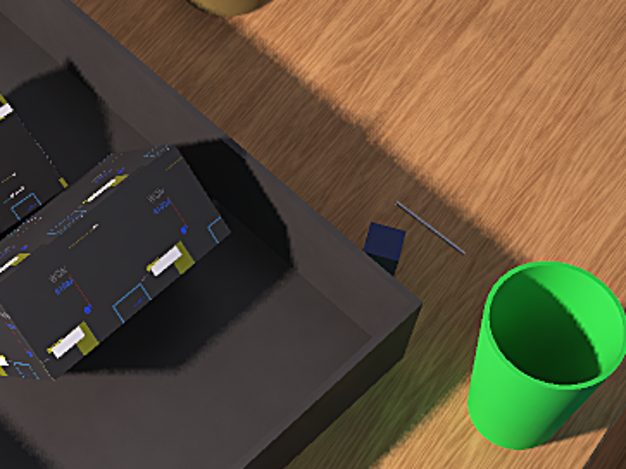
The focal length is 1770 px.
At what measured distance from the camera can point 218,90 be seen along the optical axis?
49.30 inches

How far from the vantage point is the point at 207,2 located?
4.170ft

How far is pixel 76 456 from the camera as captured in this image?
1.093 metres

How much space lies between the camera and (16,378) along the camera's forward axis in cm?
111.5

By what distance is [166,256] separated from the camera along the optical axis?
108.2 cm

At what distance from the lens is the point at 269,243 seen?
3.884ft

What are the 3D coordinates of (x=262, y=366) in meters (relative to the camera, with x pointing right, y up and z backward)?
(-0.032, -0.085, -1.141)

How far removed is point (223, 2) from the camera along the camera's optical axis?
126.8 cm

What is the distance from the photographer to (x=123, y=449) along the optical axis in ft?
3.606

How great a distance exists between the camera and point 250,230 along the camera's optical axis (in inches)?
46.90
